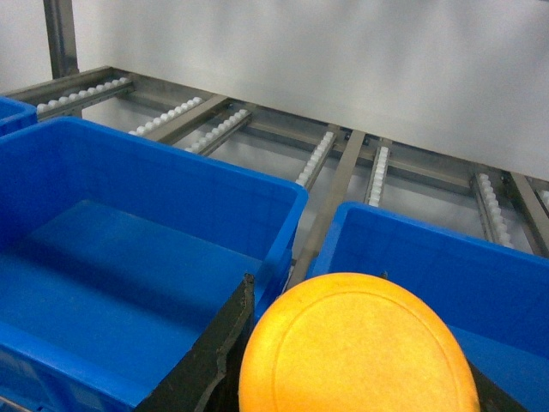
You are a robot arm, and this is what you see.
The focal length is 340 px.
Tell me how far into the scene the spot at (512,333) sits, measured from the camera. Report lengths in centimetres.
Roughly 48.8 centimetres.
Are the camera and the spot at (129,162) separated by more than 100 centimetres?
no
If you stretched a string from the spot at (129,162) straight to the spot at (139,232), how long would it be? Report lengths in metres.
It comes to 0.119 metres.
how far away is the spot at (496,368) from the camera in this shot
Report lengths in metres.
Somewhere near 0.471 metres.
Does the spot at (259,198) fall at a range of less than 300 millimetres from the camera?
no
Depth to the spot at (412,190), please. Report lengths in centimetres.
The camera is 107.2 centimetres from the spot at (412,190).
